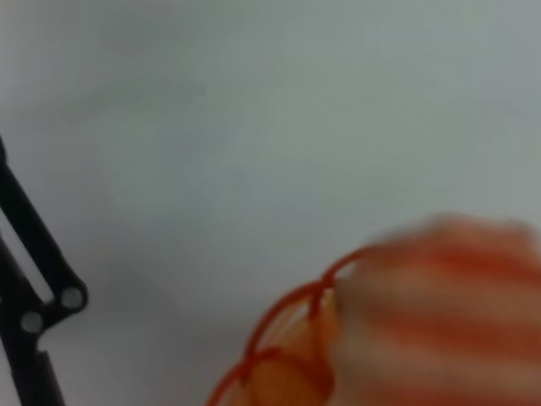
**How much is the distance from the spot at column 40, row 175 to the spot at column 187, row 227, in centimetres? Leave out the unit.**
5.9

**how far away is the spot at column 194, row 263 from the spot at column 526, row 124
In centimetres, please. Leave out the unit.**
13.6

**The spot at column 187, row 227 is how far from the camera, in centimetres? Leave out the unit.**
32.8

